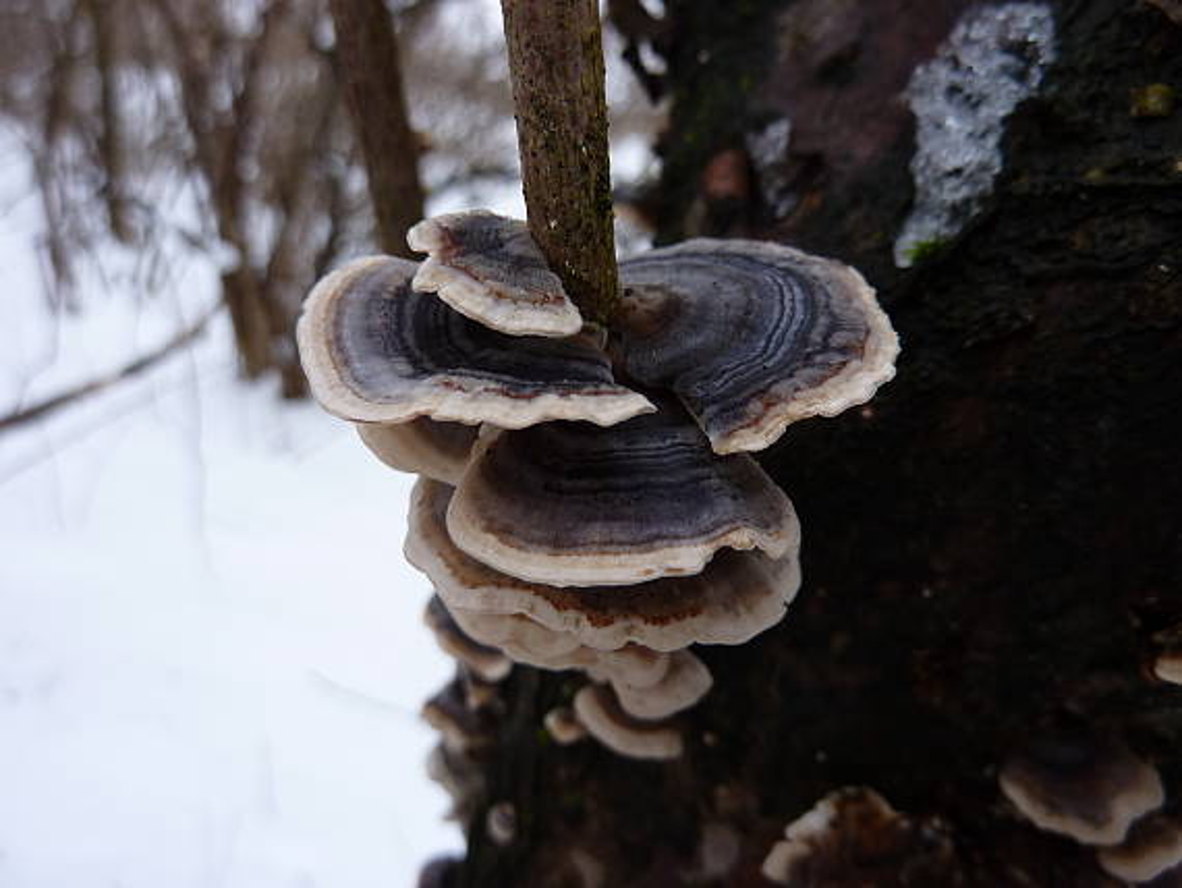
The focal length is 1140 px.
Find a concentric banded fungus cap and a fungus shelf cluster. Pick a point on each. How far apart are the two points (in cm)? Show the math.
Concentric banded fungus cap: pixel (606, 608), depth ≈ 16.1 cm
Fungus shelf cluster: pixel (594, 453), depth ≈ 15.6 cm
Gap across the image ≈ 2.2 cm
Depth gap = 16.1 − 15.6 = 0.5 cm
Distance = √(gap across the image² + depth gap²) = √(2.2² + 0.5²) = 2.3 cm
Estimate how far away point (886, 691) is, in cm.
19.6
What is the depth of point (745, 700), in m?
0.205
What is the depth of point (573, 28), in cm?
13.5
